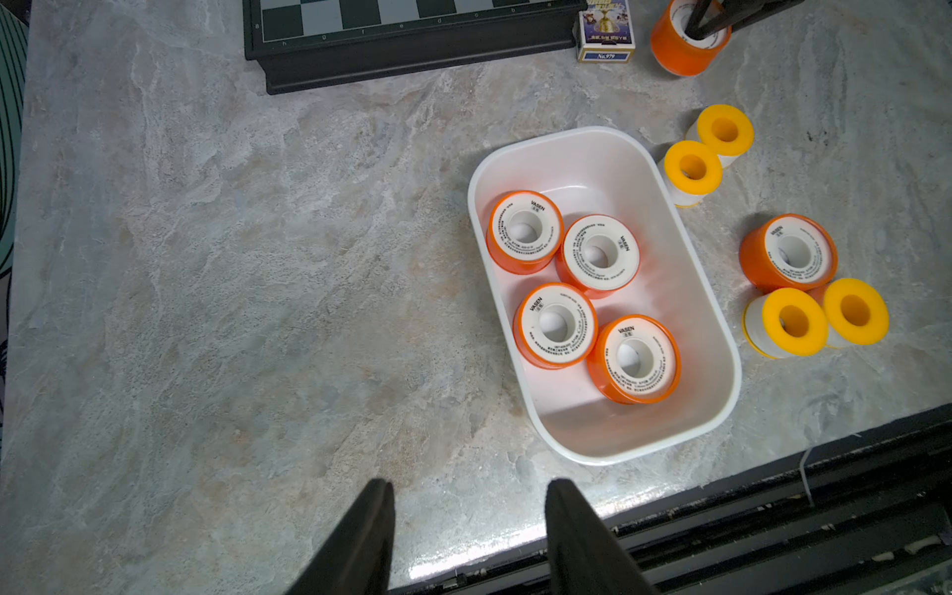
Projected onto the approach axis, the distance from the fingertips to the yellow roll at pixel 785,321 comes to 0.21 metres.
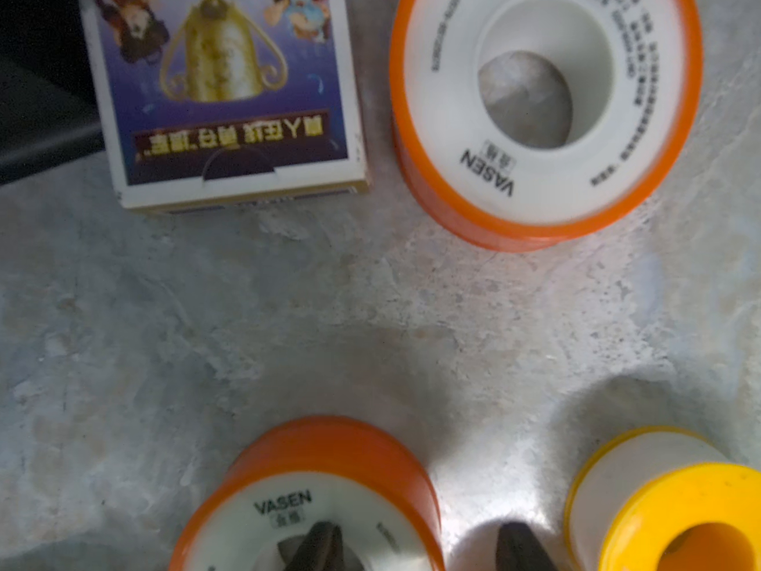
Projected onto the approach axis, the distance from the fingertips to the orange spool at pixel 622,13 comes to 0.05 metres.
